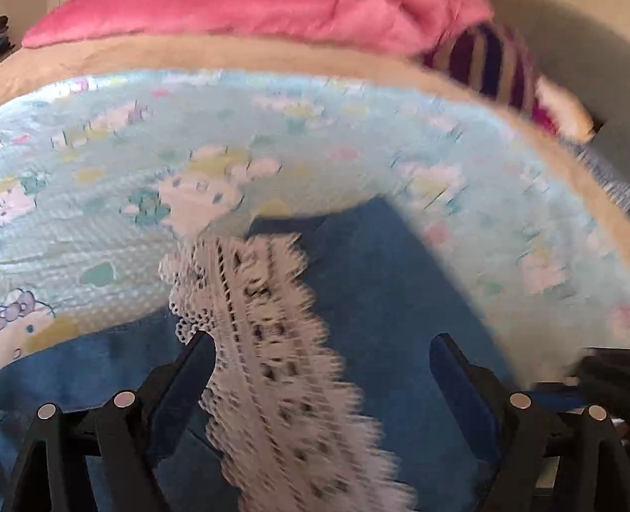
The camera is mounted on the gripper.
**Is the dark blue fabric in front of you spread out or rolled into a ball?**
It is spread out over the surface beneath it.

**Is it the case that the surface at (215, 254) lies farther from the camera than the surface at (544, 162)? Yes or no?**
No

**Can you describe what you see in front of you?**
I see a dark blue piece of fabric with a strip of pale lace lying on a light blue sheet printed with cartoon characters. Pink bedding and a striped item are at the back, and dark gripper fingers show at the bottom of the view.

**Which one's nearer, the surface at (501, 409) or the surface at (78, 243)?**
surface at (501, 409)

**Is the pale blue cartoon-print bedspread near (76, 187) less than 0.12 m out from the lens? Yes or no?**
No

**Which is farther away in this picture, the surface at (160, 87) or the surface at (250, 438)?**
surface at (160, 87)

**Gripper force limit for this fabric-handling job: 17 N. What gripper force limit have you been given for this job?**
17 N

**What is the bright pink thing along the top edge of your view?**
A pink quilt or blanket

